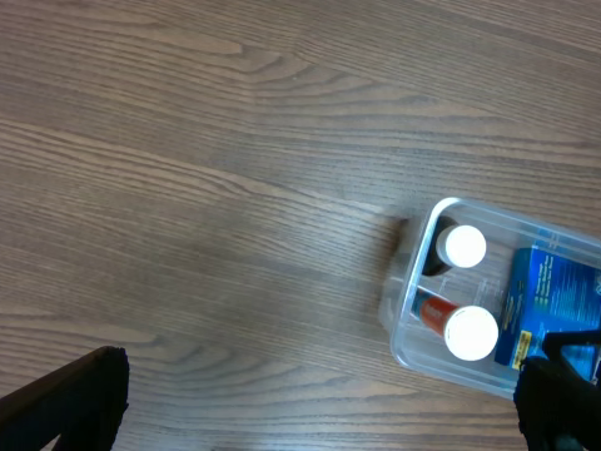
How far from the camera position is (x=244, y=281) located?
1.258ft

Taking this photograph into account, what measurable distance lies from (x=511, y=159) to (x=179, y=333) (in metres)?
0.36

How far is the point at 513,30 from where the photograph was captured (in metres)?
0.40

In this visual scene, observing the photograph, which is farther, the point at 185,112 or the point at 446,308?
the point at 185,112

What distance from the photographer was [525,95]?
40.1 cm

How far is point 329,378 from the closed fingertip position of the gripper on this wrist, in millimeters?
311

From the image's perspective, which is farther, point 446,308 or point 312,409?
point 312,409

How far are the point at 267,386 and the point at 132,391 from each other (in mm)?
122

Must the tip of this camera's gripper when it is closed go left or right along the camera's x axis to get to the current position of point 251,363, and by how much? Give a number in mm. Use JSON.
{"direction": "left", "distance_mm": 50}

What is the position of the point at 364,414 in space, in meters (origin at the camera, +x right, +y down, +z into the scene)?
(0.062, 0.180, 0.385)

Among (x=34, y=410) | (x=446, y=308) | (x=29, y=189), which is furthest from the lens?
(x=29, y=189)

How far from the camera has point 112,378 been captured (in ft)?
0.30

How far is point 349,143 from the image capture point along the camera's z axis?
392 mm

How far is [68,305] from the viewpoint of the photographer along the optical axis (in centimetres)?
37.6

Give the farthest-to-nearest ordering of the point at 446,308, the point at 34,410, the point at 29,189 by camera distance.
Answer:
the point at 29,189 > the point at 446,308 > the point at 34,410

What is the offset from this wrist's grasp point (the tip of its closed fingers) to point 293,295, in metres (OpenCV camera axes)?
(-0.010, 0.032, 0.290)

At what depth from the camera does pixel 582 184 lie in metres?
0.40

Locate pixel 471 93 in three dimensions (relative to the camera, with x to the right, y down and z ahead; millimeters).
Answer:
(172, -133, 399)

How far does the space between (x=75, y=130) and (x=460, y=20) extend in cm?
38.6

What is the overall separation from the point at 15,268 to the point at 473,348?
387mm

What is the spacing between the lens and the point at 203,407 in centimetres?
37.8

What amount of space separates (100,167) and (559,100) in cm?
45.5

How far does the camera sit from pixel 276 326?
384mm

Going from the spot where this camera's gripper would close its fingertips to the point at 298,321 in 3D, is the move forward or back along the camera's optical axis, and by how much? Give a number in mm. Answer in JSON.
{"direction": "forward", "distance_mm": 290}

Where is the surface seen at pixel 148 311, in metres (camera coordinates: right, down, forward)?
(-0.139, 0.079, 0.379)

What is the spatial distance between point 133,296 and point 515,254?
367 millimetres

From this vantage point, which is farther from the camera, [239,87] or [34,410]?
[239,87]
